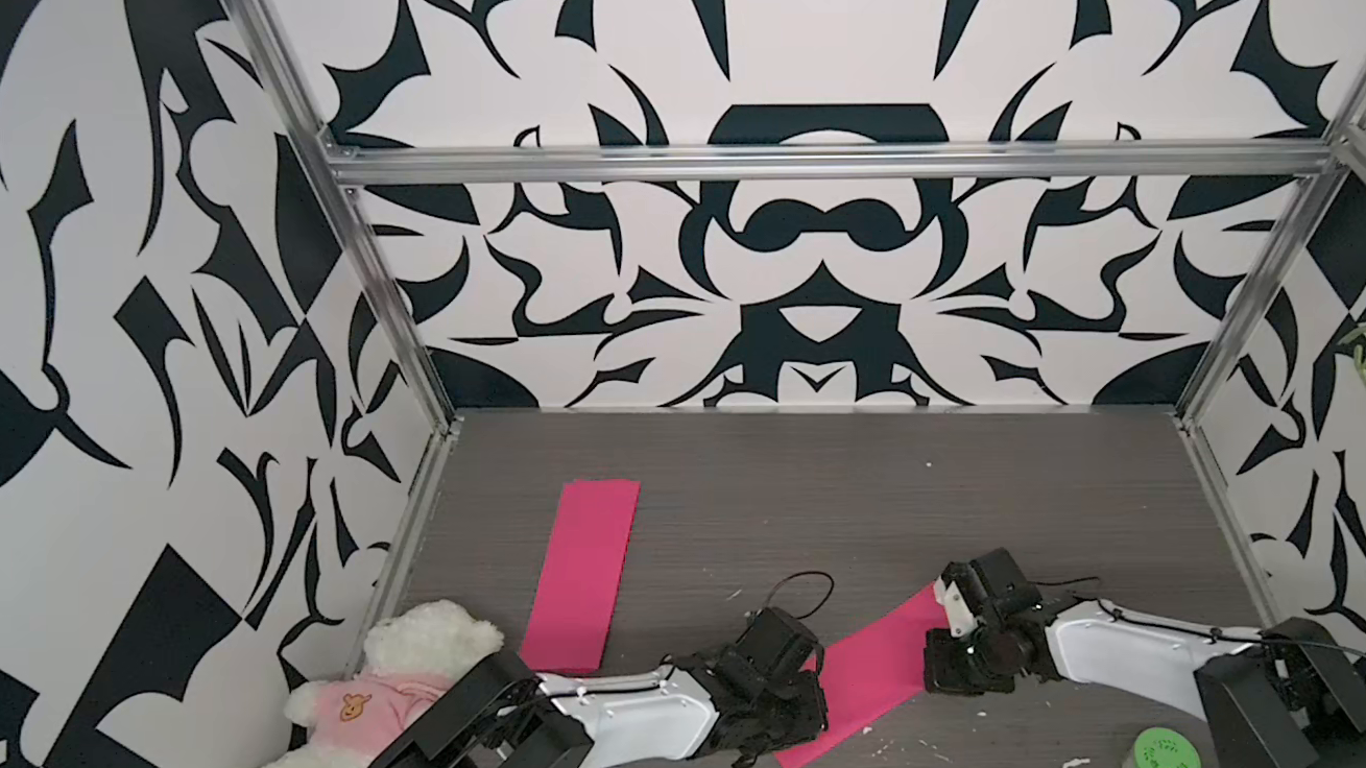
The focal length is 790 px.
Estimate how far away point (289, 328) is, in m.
0.91
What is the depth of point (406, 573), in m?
1.07
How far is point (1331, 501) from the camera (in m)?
0.97
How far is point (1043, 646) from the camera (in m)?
0.69
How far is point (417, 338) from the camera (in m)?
1.15
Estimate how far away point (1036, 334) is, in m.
1.17
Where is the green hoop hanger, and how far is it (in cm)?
(1357, 339), 90.9 cm
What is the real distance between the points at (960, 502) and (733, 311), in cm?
42.5
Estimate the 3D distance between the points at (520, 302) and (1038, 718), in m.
0.88
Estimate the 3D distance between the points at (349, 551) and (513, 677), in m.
0.67
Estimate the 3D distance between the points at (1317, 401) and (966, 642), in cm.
57.3
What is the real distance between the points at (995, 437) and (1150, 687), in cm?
67.8
